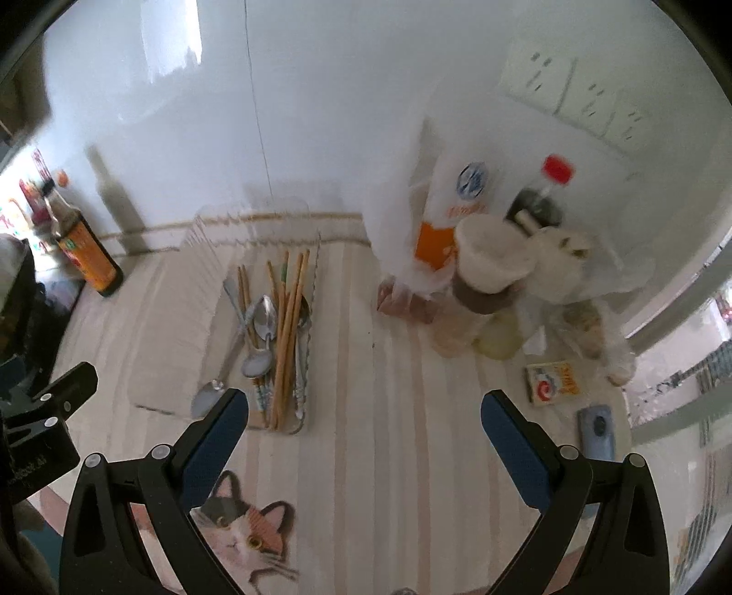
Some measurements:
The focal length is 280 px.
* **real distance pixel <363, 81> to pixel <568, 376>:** 431 millimetres
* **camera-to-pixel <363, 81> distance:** 218 millimetres
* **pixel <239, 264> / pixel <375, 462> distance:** 313 millimetres
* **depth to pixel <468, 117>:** 230 millimetres
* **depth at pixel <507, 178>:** 281 millimetres
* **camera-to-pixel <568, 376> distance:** 307 millimetres
